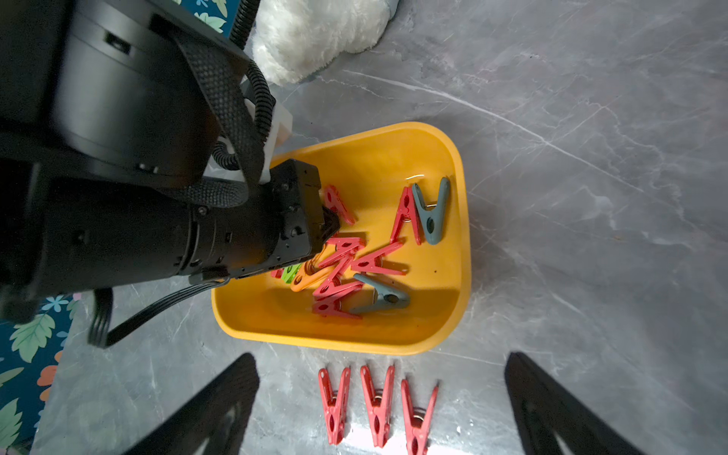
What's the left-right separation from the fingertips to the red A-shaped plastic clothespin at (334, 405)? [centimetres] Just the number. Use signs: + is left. 3.5
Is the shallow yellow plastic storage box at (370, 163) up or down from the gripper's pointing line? up
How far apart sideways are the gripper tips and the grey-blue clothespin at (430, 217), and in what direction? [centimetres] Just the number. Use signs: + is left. -5.1
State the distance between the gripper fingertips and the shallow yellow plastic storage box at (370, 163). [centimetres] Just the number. 18.5
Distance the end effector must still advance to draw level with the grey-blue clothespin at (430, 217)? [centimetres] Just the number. 14.8
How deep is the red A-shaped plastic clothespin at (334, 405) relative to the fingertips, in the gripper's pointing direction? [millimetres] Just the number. 72
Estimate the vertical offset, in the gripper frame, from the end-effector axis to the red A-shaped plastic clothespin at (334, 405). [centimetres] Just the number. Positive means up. -14.8
